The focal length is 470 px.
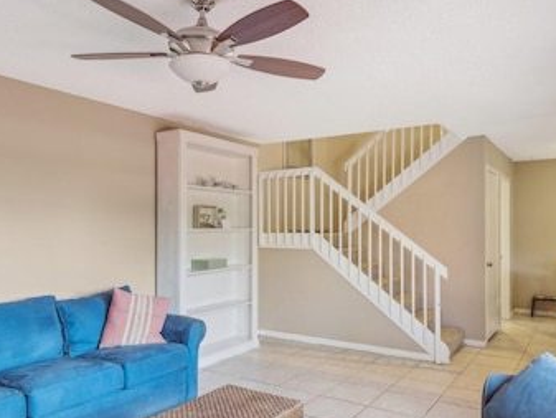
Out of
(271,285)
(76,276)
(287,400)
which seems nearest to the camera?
(287,400)

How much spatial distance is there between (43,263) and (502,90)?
3.79m

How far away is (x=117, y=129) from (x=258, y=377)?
257cm

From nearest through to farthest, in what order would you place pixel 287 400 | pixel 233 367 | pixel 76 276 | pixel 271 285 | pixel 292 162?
pixel 287 400, pixel 76 276, pixel 233 367, pixel 271 285, pixel 292 162

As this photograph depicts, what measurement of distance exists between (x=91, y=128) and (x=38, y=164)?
1.91 ft

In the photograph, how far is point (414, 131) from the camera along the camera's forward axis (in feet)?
19.8

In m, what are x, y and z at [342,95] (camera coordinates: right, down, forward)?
(0.52, -0.89, 3.84)

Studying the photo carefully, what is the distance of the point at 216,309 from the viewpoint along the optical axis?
5.07 m

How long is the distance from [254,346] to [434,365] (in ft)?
6.48

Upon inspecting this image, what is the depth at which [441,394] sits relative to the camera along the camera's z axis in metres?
3.74

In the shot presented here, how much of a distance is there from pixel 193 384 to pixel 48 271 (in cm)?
143

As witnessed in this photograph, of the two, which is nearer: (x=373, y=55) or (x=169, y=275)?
(x=373, y=55)

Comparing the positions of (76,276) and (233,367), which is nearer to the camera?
(76,276)

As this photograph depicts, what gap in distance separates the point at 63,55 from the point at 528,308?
725 centimetres

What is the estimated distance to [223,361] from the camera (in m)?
4.77

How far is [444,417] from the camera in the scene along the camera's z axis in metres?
3.26

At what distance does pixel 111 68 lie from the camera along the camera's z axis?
326 cm

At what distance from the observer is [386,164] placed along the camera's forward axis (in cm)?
626

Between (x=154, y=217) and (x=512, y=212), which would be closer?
(x=154, y=217)

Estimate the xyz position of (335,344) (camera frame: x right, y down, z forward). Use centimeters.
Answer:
(68, 159, 534)

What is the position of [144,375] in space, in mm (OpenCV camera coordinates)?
(-903, 1137, 3100)

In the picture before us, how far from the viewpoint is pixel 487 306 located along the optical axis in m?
5.39

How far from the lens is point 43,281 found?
3.61 m
